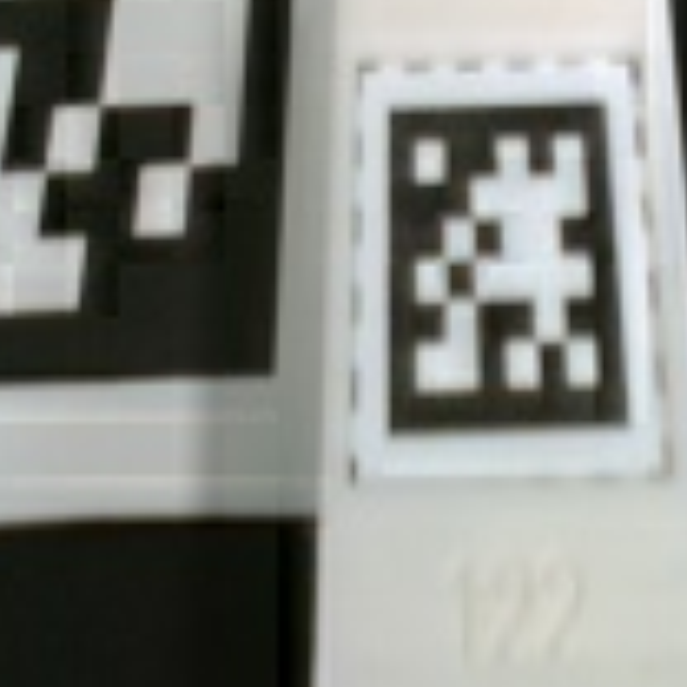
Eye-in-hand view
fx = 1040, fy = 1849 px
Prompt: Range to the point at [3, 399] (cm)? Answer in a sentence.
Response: The camera sees the point at [3, 399] at a depth of 12.9 centimetres.

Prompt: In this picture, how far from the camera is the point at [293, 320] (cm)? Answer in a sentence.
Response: The point at [293, 320] has a depth from the camera of 12.8 centimetres.

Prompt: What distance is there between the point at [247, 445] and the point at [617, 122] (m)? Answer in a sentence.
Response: The segment joining the point at [247, 445] and the point at [617, 122] has a length of 0.050 metres.

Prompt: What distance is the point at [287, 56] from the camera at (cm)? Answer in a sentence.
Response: The camera sees the point at [287, 56] at a depth of 14.2 centimetres.

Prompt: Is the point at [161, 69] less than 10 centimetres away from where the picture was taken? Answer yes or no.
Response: no

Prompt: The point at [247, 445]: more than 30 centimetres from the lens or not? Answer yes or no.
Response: no

